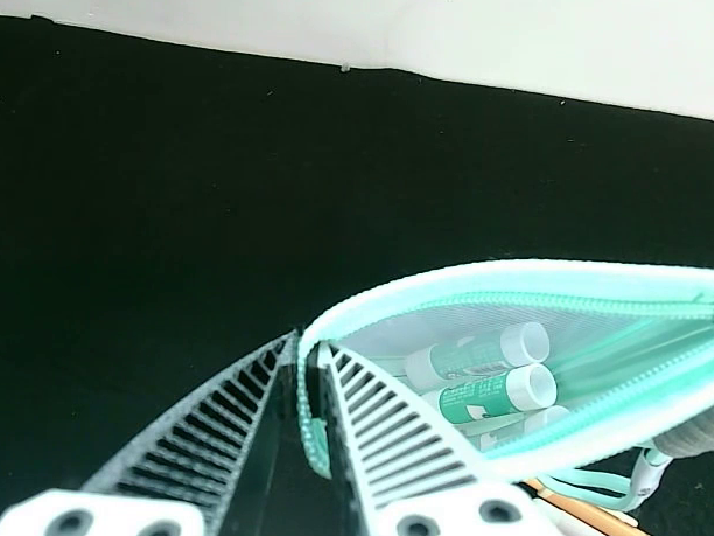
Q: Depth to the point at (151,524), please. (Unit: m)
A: ~0.072 metres.
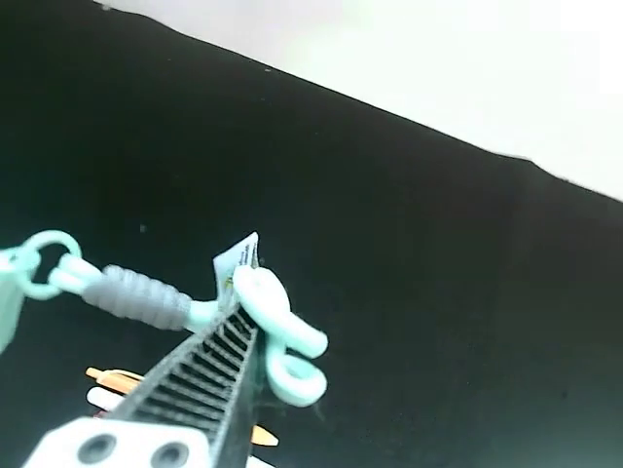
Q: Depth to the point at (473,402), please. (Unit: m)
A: ~0.350 metres.
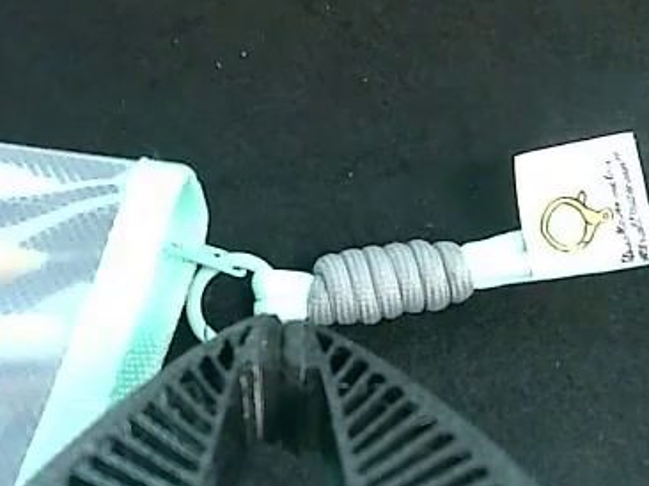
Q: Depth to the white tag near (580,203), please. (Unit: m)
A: ~0.165 metres.
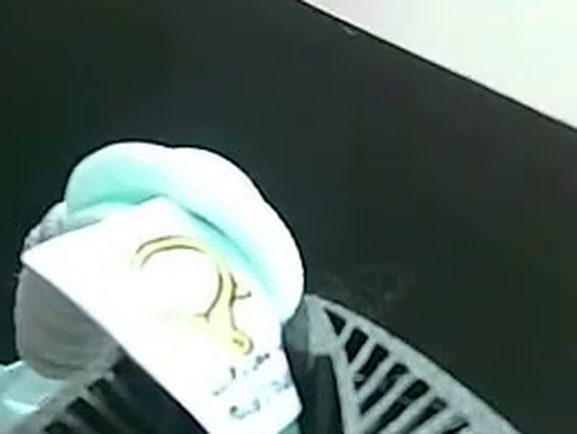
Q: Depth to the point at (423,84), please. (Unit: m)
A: ~0.548 metres.
